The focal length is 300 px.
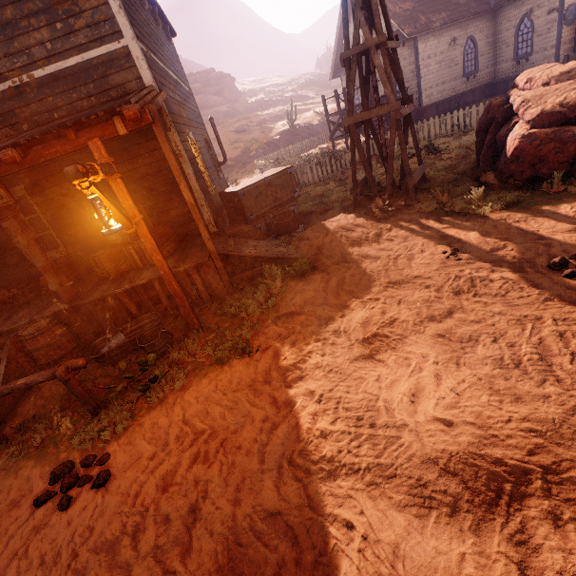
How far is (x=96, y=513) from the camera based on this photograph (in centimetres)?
312

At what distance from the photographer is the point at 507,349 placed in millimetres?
3375

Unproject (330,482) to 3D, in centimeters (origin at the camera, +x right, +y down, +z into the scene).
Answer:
(38, 174, 274)

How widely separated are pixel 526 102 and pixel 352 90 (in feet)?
12.9

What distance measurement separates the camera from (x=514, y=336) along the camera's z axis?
348 centimetres

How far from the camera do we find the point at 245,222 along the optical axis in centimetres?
808

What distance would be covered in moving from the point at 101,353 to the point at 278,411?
408 centimetres

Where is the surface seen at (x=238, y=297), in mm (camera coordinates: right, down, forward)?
(-1042, 182, 6300)

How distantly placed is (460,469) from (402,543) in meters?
0.74

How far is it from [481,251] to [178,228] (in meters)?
6.50

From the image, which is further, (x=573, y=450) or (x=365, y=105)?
(x=365, y=105)

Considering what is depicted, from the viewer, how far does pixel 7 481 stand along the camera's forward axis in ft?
12.7

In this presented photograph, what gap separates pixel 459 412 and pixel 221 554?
7.94 ft

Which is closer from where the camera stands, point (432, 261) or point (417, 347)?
point (417, 347)

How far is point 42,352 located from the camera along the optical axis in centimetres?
551

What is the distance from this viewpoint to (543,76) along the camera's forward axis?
7.30m

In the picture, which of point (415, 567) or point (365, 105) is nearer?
point (415, 567)

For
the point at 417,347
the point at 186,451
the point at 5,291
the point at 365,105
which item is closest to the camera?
the point at 186,451

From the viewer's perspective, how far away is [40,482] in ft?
12.0

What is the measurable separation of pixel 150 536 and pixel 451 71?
26.8 metres

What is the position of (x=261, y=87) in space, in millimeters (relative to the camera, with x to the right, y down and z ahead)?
(-5389, -40858, 61675)

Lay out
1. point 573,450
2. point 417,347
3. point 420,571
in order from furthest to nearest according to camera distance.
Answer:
point 417,347 > point 573,450 > point 420,571

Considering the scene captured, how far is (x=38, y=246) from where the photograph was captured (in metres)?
5.65
